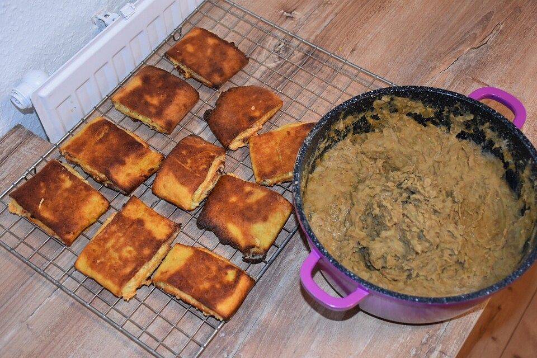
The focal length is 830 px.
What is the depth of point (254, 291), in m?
0.997
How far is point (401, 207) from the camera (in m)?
0.935
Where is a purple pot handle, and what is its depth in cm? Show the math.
Pixel: (321, 293)
Edge pixels: (300, 268), (352, 307)
Size in the image = √((352 − 300)² + (307 − 268)²) = 65 px
Real size ≈ 6.6 cm
Depth = focal length × real size / size in the image = 830 × 6.6 / 65 = 84.3 cm
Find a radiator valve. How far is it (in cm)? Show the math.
Pixel: (27, 89)
Edge pixels: (15, 106), (39, 70)
Size in the image = √((39 − 15)² + (106 − 70)²) = 43 px
Real size ≈ 5.4 cm
Depth = focal length × real size / size in the image = 830 × 5.4 / 43 = 104.2 cm
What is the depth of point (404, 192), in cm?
94.7
